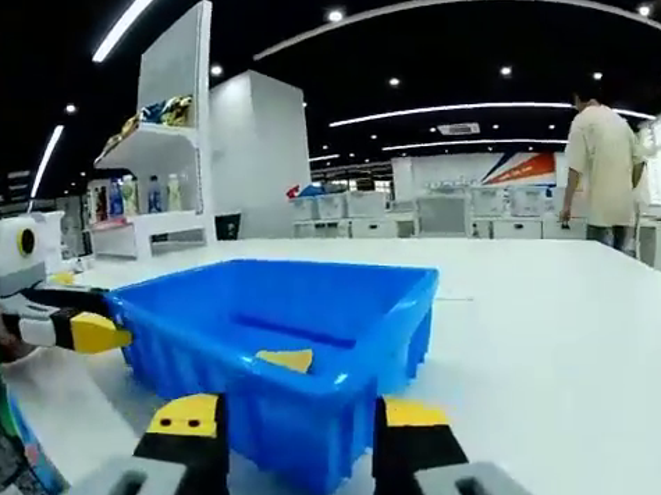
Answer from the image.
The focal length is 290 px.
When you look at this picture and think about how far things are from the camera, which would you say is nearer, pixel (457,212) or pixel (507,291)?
pixel (507,291)
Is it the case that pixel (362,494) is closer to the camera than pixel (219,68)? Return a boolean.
true
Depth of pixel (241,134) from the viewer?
~2.81 m
